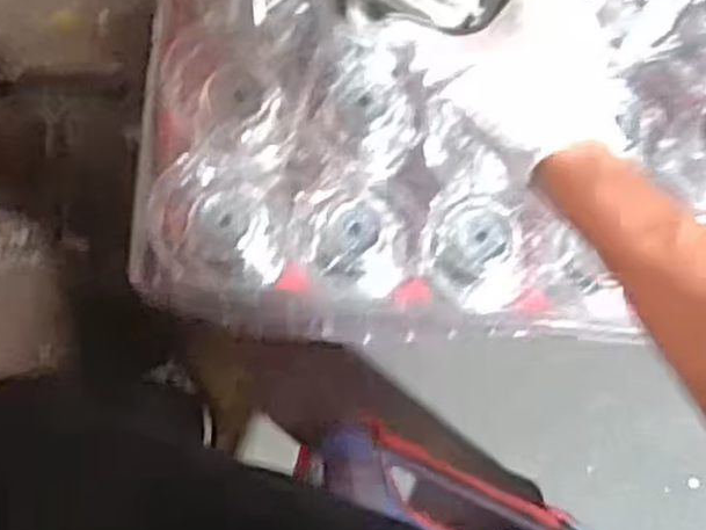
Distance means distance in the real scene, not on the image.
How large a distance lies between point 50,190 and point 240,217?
461 millimetres

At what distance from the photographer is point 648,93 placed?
74.6 centimetres

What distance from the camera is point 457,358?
1135 mm

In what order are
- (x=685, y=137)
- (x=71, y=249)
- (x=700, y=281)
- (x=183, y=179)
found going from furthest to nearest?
(x=71, y=249)
(x=685, y=137)
(x=183, y=179)
(x=700, y=281)

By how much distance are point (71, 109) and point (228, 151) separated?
1.532 ft

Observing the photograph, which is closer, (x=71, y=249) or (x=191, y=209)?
(x=191, y=209)

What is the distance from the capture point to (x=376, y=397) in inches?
42.67

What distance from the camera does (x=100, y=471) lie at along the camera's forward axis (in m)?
0.680

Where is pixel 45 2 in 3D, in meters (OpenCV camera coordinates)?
(-0.420, -0.357, 1.174)

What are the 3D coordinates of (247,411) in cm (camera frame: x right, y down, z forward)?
(-13.5, 18.7, 107.3)

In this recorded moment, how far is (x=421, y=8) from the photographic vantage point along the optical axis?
46.1cm

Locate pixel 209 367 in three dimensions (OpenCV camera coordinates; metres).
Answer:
(-0.181, 0.128, 1.056)

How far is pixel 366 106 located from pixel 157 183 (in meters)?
0.191

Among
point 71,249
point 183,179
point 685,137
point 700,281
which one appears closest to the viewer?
point 700,281

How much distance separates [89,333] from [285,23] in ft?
1.697

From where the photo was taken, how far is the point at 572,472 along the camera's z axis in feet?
3.614

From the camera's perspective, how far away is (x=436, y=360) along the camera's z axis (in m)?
1.143

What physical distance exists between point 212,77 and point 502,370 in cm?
59.1

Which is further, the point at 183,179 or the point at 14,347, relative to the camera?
the point at 14,347

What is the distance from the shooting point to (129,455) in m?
0.696

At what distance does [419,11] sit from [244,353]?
672 millimetres

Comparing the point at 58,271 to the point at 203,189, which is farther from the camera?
the point at 58,271

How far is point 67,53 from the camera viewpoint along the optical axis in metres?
1.132
